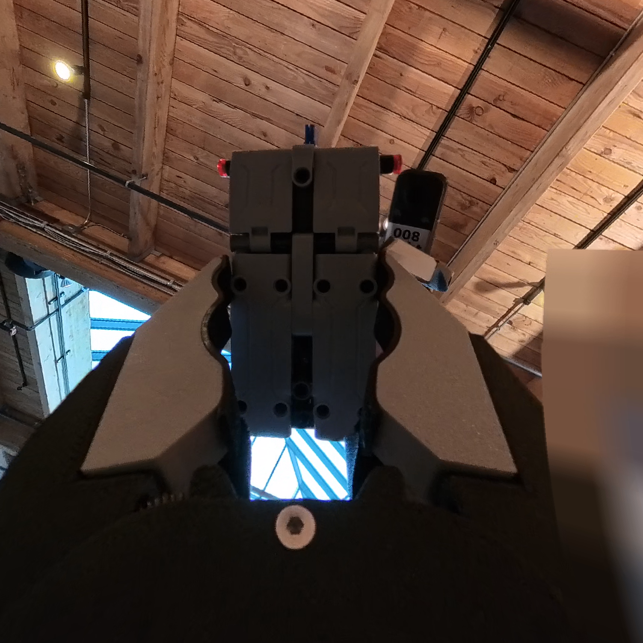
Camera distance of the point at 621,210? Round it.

about 7 feet

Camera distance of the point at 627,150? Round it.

about 7 feet

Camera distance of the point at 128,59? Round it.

about 7 feet

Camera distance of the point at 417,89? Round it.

about 7 feet

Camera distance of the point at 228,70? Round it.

about 7 feet

